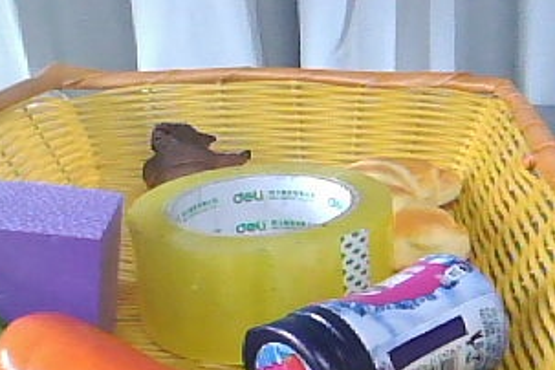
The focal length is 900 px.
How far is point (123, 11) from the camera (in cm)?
74.0
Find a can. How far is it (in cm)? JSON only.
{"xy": [431, 321], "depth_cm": 30.1}
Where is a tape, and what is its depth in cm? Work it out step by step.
Position in the image: (240, 246)
Edges: (137, 279), (391, 240)
Size in pixels = √((391 - 137)² + (279 - 240)²) = 257 px
True size ≈ 10.2 cm
Depth = focal length · true size / size in pixels = 900 · 10.2 / 257 = 35.7 cm
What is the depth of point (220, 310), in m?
0.338
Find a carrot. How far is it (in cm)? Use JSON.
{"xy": [44, 343], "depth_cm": 28.2}
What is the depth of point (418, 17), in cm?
71.6
